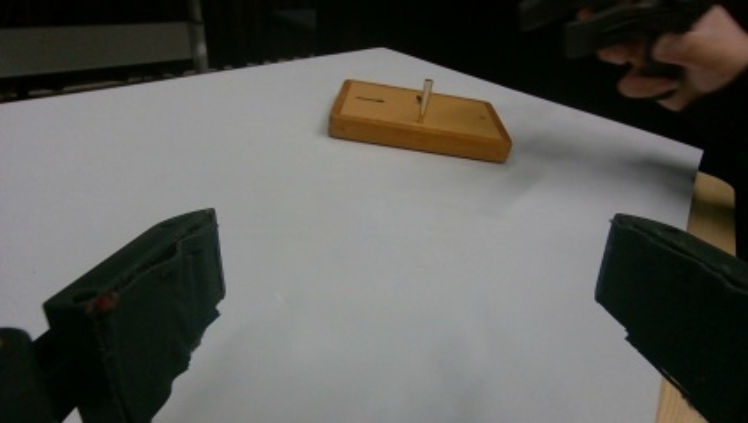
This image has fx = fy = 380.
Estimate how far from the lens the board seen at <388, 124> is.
34.2 centimetres.
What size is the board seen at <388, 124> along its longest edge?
16.3 centimetres.
